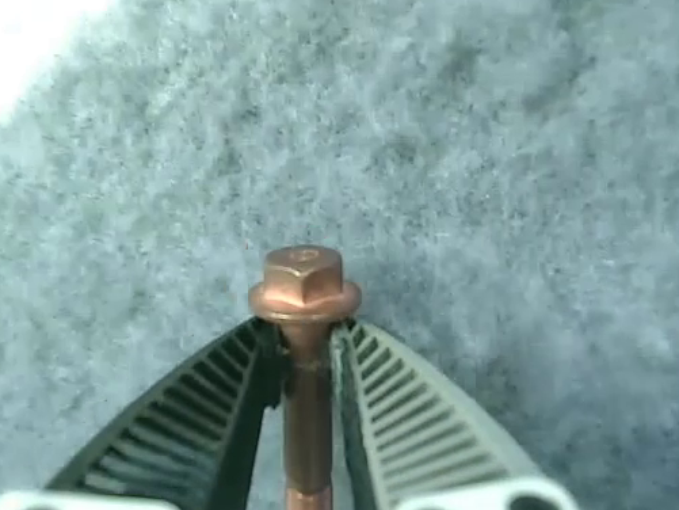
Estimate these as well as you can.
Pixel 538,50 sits 4.7in from the camera.
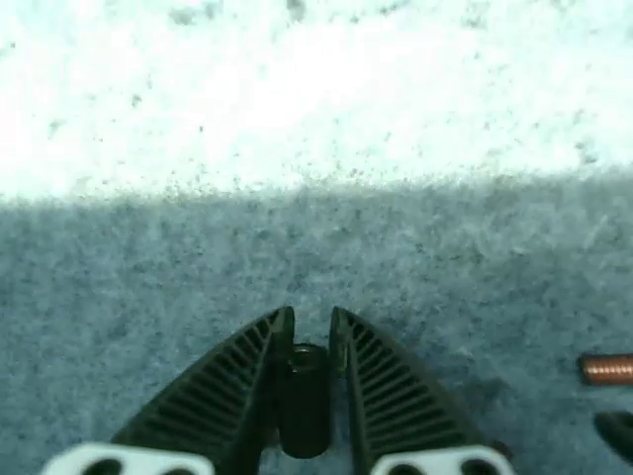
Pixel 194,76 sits 5.3in from the camera.
